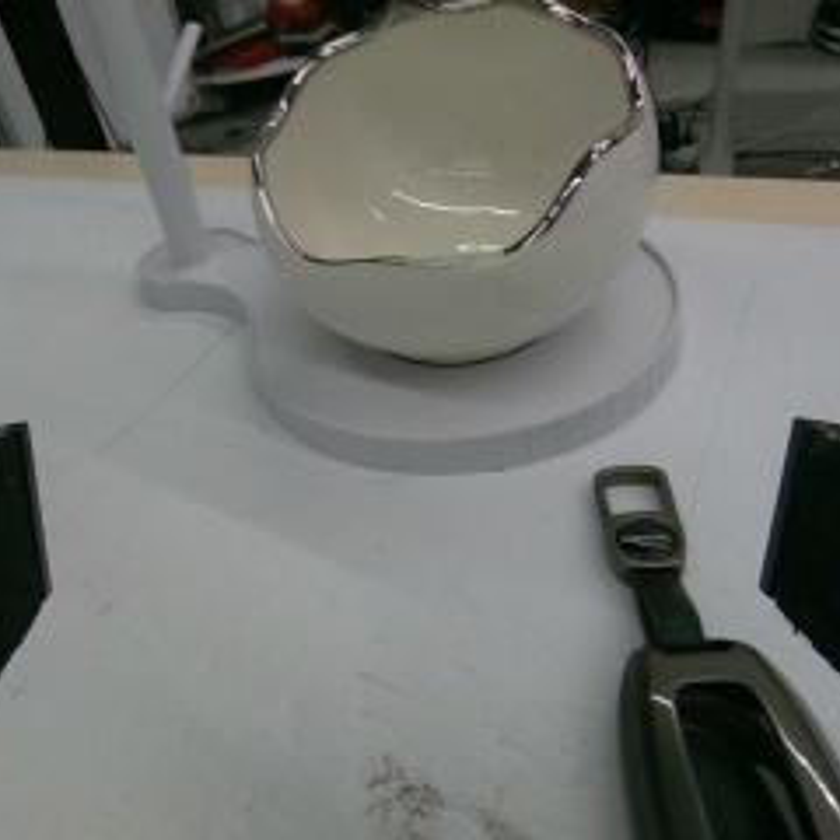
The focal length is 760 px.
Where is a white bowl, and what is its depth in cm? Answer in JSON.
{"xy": [456, 180], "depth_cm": 30.9}
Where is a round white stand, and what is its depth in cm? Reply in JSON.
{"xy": [491, 393], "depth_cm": 26.2}
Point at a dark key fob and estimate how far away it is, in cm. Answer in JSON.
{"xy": [715, 719], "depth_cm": 16.7}
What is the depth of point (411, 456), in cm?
25.5
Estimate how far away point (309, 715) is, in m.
0.197
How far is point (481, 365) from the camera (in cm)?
27.4
